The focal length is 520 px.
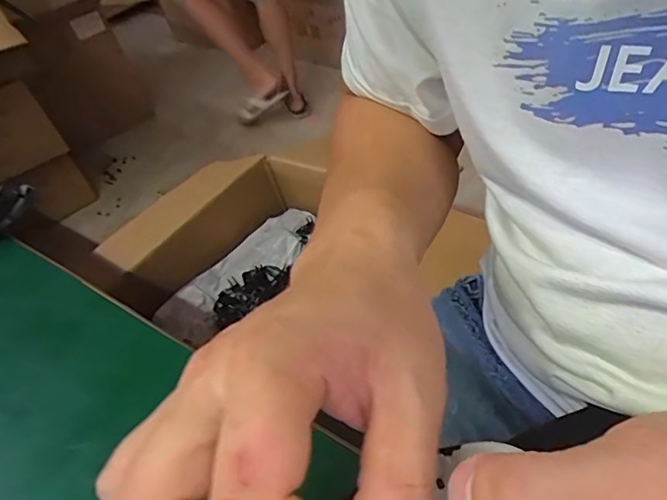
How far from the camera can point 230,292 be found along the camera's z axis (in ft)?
3.217

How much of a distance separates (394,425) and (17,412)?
0.269 meters

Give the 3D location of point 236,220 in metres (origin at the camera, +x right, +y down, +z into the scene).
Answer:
(-0.173, -0.052, 1.056)

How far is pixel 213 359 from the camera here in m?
0.178

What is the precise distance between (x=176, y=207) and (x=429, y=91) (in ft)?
2.840

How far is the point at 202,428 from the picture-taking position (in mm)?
163

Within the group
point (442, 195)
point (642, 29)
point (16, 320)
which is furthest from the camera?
point (16, 320)

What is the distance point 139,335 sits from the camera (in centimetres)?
37.5

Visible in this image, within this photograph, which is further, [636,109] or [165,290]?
[165,290]

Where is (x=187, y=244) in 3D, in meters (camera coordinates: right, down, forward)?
(-0.242, -0.006, 0.982)

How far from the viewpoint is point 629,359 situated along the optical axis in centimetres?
24.8

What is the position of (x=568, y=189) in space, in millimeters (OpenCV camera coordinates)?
(124, -32, 261)

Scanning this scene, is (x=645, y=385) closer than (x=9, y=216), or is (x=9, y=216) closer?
(x=645, y=385)

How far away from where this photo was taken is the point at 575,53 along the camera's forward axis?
0.749 feet

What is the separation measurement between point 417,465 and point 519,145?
180mm

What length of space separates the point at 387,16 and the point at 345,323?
217 millimetres

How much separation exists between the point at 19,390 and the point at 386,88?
0.985 feet

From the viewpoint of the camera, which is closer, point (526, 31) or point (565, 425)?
point (526, 31)

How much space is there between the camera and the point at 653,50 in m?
0.207

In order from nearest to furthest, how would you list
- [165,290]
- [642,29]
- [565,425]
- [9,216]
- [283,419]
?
[283,419] → [642,29] → [565,425] → [9,216] → [165,290]

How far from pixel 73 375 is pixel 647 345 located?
34.1 cm

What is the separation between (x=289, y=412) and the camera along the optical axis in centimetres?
15.1

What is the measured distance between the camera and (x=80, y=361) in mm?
368
